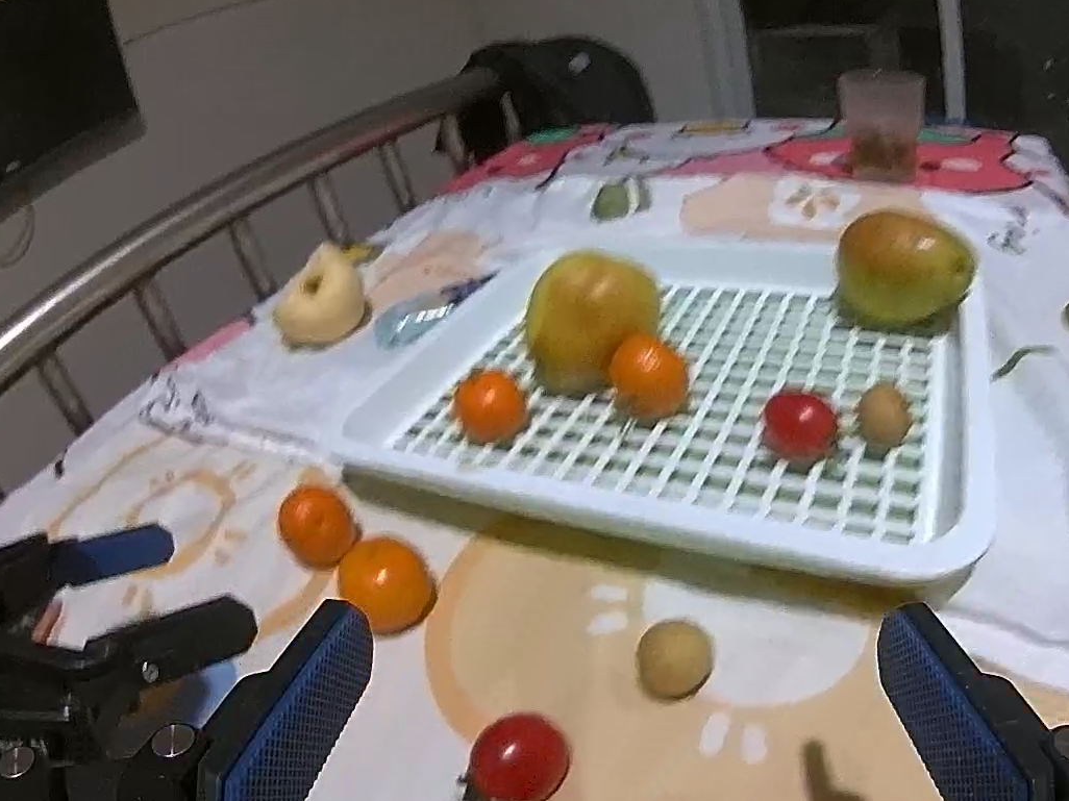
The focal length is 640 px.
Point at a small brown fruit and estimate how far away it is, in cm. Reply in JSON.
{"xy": [673, 658], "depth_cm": 19.5}
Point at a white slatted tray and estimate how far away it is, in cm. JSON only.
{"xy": [973, 481], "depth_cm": 20.2}
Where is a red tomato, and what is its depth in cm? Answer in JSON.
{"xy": [520, 759], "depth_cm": 17.1}
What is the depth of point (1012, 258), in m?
0.399
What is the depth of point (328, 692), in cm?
8.9
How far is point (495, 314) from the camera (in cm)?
41.6
